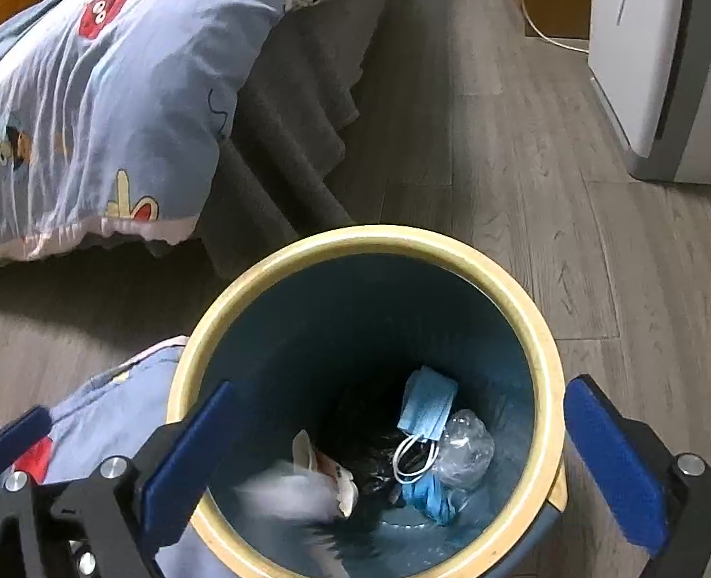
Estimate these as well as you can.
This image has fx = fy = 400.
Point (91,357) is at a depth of 0.675 meters.
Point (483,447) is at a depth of 0.389 meters.
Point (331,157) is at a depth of 0.554 meters.
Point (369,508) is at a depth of 0.405 meters.
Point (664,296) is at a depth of 0.460 meters.
